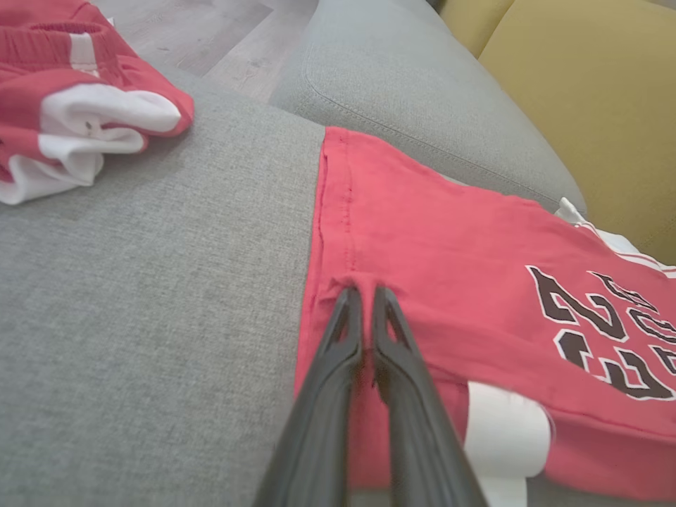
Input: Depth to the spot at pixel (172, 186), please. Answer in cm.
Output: 17 centimeters
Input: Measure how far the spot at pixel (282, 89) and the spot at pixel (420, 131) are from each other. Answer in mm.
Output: 203 millimeters
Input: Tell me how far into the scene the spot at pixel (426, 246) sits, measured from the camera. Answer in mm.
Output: 200 millimeters
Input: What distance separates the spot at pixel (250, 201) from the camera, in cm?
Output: 18 centimeters
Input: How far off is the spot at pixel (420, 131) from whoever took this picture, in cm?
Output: 48 centimeters
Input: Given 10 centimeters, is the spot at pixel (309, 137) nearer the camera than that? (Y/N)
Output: N
